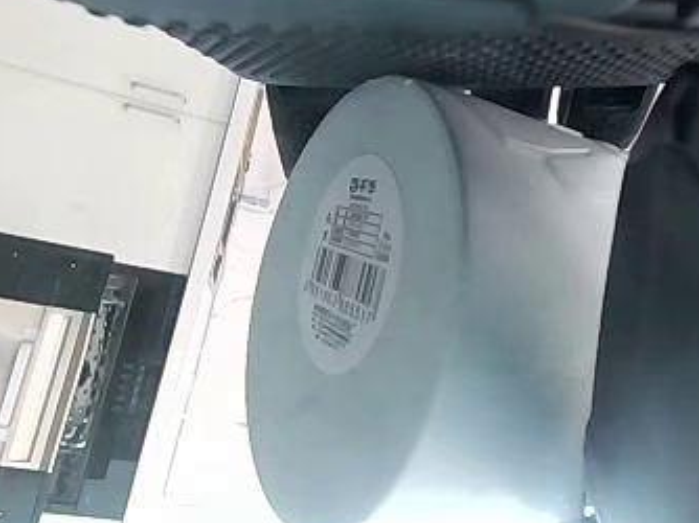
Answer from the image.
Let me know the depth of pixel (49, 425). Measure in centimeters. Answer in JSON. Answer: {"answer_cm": 133.0}
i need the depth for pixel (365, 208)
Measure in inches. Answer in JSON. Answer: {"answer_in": 3.3}
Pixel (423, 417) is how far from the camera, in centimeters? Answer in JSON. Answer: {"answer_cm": 6.8}
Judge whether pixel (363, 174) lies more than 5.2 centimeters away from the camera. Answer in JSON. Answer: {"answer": true}
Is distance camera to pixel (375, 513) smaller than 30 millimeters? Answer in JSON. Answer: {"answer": false}
